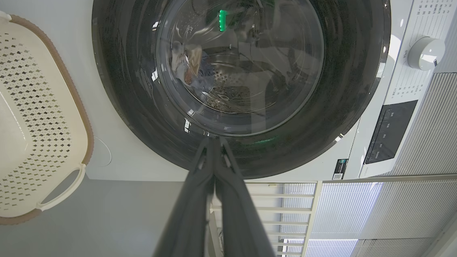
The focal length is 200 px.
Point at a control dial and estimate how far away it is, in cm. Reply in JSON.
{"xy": [425, 52], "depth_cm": 30.0}
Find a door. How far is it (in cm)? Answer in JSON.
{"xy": [130, 99], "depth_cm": 36.6}
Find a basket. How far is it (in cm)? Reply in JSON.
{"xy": [21, 99], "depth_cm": 38.8}
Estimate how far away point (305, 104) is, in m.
0.365
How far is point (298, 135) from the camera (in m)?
0.374
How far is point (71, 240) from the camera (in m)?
0.507
